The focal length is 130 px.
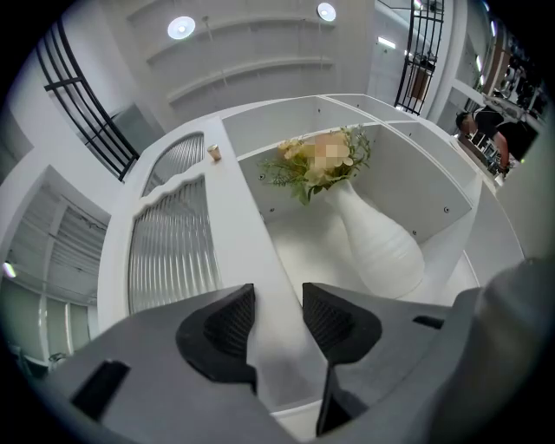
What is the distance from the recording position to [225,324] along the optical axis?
0.06m

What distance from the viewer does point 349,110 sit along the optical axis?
31.8 centimetres

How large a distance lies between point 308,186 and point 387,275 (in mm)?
174

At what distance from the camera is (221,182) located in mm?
171

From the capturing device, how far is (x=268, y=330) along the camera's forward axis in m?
0.09

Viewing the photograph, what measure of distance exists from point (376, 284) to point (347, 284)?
18.5 cm

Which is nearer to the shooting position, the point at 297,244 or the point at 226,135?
the point at 226,135

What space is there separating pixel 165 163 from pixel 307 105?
1.815 feet

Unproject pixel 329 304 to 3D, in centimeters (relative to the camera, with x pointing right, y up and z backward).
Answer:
(2.8, -4.6, -6.2)

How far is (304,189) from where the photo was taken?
0.670 ft

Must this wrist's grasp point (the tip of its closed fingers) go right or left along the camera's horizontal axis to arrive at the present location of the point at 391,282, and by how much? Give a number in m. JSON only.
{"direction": "right", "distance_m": 0.138}

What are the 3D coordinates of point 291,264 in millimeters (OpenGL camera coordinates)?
(37, -120, -351)

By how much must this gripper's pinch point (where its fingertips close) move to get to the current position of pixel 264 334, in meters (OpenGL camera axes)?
(-0.019, -0.039, 0.023)

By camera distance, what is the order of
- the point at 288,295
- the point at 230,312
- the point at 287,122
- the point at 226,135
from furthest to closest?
the point at 287,122 > the point at 226,135 > the point at 288,295 > the point at 230,312

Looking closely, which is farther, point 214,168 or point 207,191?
point 214,168

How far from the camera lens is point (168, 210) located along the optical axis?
0.621 ft

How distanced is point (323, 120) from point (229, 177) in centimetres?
51.9

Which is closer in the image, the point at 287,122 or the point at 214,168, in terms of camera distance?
the point at 214,168

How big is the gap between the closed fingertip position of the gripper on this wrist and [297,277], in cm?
24.6

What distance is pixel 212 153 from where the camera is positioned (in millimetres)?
189

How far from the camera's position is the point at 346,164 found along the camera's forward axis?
186 millimetres

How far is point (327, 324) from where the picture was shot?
64 millimetres

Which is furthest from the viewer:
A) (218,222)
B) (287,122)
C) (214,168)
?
(287,122)

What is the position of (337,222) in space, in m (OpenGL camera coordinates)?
(0.187, -0.006, -0.391)

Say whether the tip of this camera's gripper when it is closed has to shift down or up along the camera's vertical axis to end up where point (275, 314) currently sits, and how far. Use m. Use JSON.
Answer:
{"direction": "down", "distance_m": 0.024}

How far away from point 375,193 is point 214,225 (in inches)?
19.45

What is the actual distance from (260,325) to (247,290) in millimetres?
37
